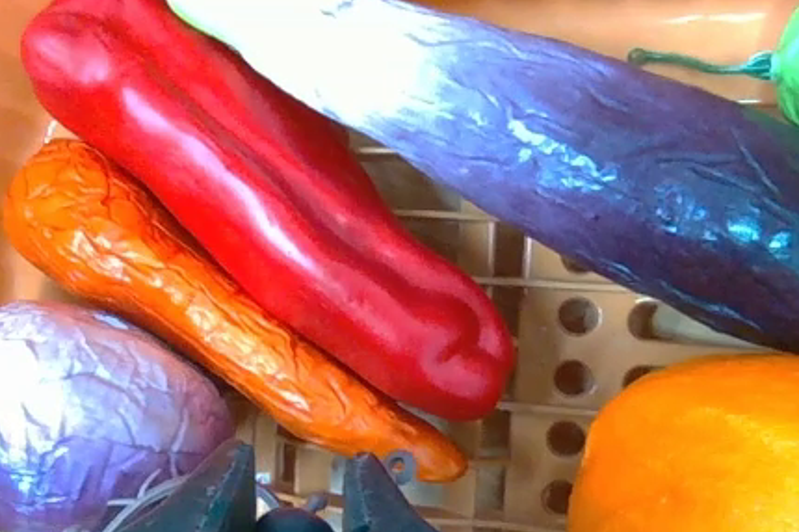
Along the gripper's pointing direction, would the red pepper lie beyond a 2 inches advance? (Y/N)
Y
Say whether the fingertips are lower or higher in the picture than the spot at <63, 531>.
Higher
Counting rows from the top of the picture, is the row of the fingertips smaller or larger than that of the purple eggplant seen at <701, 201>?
Larger
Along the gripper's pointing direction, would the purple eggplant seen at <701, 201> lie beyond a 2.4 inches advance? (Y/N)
N
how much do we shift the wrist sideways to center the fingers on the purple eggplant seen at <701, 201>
Right: 3 inches
